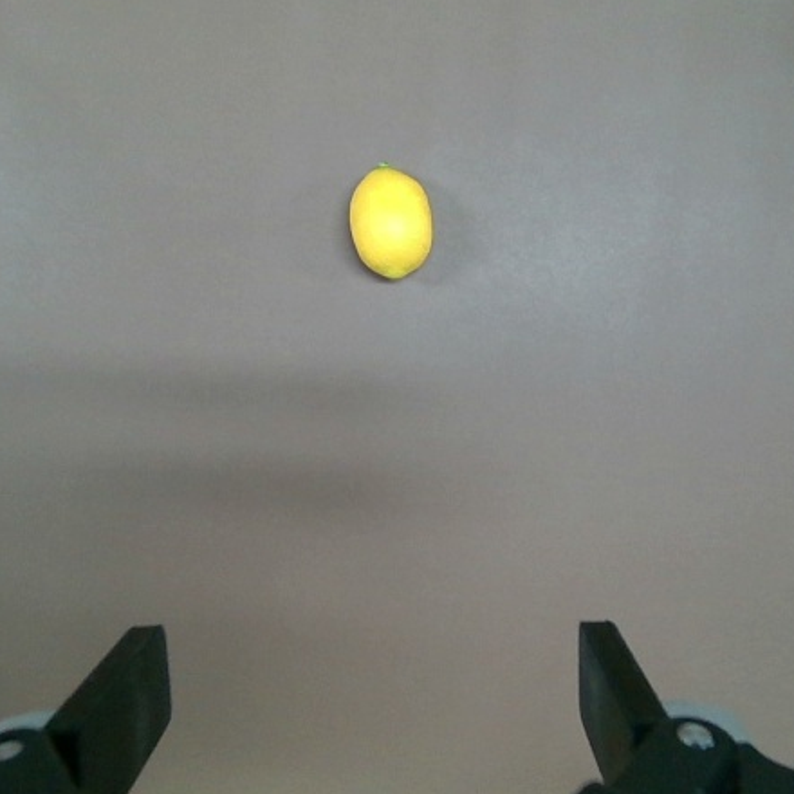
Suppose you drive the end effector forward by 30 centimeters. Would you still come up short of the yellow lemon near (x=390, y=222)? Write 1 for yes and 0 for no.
1
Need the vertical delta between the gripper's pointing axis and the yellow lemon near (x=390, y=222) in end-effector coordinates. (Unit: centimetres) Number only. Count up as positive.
+13.4
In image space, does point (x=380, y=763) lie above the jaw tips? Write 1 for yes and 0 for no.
0
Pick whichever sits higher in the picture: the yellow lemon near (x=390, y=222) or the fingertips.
the yellow lemon near (x=390, y=222)
